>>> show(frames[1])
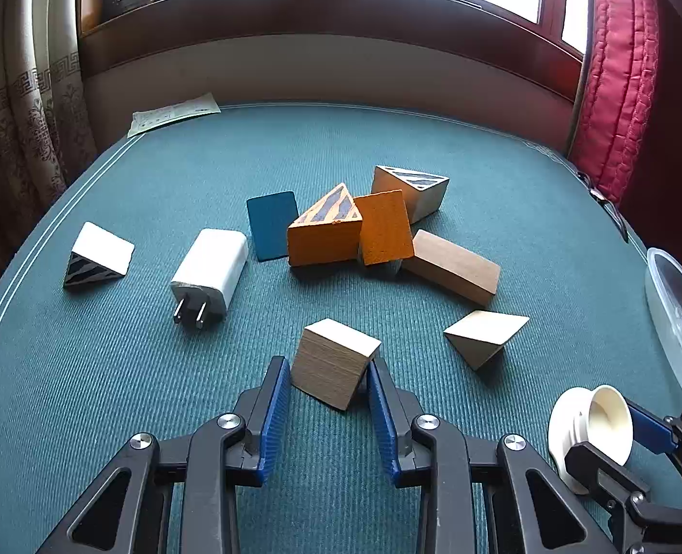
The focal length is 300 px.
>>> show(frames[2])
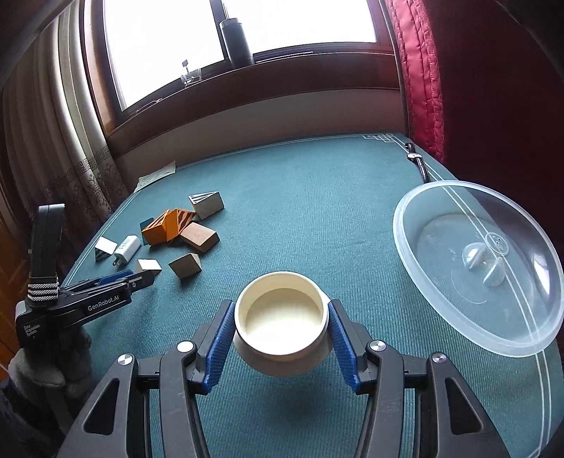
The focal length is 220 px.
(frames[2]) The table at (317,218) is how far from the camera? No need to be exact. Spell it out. twenty-six centimetres
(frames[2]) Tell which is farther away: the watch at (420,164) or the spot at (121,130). the spot at (121,130)
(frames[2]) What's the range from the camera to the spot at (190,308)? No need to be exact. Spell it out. twenty centimetres
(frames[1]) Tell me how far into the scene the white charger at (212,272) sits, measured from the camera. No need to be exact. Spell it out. fourteen centimetres
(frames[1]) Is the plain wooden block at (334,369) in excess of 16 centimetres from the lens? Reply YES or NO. NO
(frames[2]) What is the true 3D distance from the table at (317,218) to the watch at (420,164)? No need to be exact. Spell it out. twenty-one centimetres
